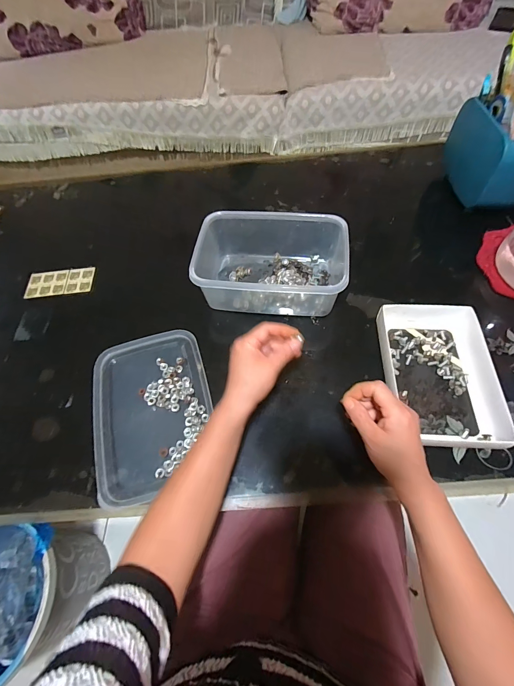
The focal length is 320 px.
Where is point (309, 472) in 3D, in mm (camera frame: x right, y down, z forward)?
(69, 170, 418)

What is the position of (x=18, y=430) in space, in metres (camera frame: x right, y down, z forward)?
(-0.346, 0.127, 0.461)

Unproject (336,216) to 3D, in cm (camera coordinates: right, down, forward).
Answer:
(13.2, -20.8, 52.6)

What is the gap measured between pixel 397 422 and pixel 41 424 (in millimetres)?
481

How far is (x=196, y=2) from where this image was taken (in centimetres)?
127.5

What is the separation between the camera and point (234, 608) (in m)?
0.398

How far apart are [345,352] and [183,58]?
1.356 metres

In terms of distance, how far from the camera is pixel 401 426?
327 mm

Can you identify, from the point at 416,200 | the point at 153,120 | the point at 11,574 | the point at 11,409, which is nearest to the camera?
the point at 11,409

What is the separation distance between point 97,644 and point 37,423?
32.9 centimetres

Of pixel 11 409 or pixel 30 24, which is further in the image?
pixel 30 24

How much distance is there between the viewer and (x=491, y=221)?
2.014ft

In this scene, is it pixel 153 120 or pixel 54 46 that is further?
pixel 54 46

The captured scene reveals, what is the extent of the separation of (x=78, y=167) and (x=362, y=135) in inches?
40.97

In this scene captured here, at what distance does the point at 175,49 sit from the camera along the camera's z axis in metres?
1.212

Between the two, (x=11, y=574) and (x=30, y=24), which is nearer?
(x=11, y=574)

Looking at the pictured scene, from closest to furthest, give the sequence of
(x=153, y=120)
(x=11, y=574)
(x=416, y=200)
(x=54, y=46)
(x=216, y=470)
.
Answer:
(x=216, y=470)
(x=11, y=574)
(x=416, y=200)
(x=153, y=120)
(x=54, y=46)

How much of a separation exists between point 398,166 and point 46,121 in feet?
3.642

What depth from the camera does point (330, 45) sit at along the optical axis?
1.144 m

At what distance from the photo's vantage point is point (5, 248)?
0.647 metres

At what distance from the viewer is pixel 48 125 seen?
1048 millimetres

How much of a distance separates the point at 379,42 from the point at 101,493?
156.6 cm

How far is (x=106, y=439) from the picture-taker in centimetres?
44.6
